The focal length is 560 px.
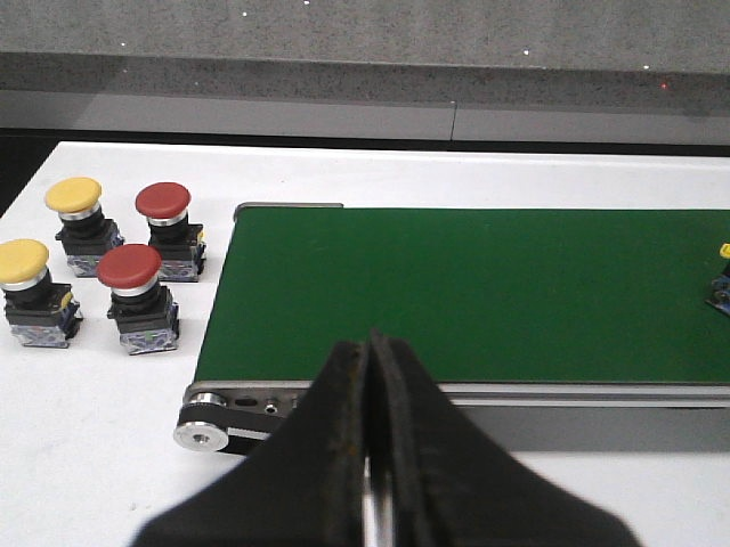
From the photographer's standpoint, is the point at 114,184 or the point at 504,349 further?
the point at 114,184

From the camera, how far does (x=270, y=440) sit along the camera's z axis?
0.078 metres

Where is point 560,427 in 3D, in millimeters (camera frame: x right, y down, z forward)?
(121, 112, 351)

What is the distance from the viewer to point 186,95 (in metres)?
0.560

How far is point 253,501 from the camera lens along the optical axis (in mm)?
62

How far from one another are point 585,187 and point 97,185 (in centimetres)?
43.1

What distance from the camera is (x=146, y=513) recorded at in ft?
1.028

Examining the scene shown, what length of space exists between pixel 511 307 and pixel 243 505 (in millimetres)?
296

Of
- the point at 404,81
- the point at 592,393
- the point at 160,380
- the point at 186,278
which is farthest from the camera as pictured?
the point at 404,81

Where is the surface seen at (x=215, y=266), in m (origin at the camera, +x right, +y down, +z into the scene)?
(-0.124, 0.015, 0.460)

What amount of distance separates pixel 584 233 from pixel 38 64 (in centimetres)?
51.6

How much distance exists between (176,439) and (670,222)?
1.156 ft

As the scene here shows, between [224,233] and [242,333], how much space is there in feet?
0.612

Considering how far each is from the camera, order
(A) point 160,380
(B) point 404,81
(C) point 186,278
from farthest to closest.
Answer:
(B) point 404,81 → (C) point 186,278 → (A) point 160,380

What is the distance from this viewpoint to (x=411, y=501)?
0.068 m

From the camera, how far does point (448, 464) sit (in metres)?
0.071

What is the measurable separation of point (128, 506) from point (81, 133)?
42.4cm

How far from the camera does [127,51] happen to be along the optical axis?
53.3 cm

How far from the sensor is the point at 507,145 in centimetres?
59.3

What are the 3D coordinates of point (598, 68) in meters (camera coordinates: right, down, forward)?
(0.215, -0.166, 0.522)

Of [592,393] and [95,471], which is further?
[95,471]

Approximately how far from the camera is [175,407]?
36.1cm
